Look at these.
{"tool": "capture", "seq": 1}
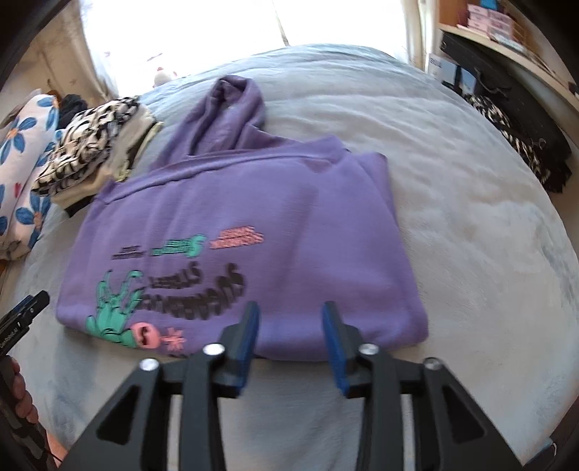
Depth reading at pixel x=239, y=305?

17.8 centimeters

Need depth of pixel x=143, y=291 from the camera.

18.8 centimeters

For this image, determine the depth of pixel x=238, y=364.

6.9 centimeters

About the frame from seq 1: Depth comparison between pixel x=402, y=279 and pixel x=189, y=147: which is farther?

pixel x=189, y=147

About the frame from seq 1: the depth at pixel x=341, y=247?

19.2 centimeters

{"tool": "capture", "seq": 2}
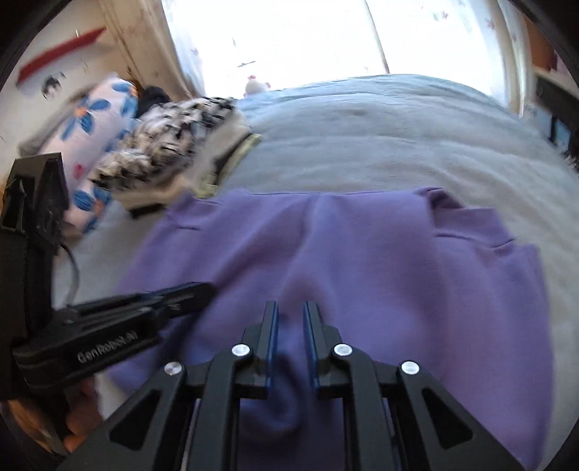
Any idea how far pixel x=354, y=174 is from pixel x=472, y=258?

20.1 centimeters

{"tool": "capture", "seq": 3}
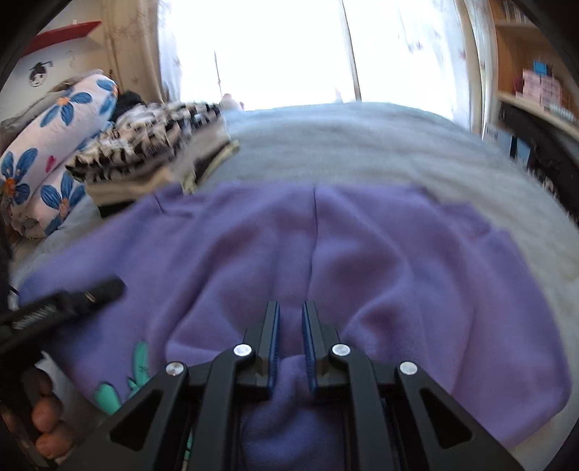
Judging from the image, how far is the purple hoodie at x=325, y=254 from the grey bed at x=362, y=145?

36.9 centimeters

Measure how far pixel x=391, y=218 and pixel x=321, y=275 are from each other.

7.8 centimeters

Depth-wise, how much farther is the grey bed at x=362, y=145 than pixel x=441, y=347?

32.1 centimeters

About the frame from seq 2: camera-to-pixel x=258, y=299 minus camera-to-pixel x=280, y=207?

-5.1 centimeters

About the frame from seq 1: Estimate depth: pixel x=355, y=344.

7.8 centimeters

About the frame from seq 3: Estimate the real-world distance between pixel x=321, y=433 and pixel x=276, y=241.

12.9 centimeters

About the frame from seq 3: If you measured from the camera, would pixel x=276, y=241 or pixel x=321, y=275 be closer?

pixel x=321, y=275

